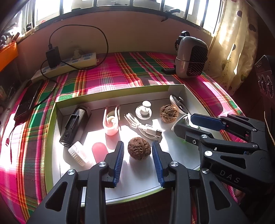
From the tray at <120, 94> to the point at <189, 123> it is 13.1 cm.
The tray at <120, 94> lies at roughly 16.7 cm from the camera.
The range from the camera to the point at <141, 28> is 32.9 cm.
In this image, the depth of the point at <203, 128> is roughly 16.5 cm.
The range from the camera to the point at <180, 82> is 27.1 cm.
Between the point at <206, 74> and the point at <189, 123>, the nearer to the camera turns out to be the point at <189, 123>.
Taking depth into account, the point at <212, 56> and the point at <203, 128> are 65.4 cm apart.
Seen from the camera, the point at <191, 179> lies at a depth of 6.3 cm.
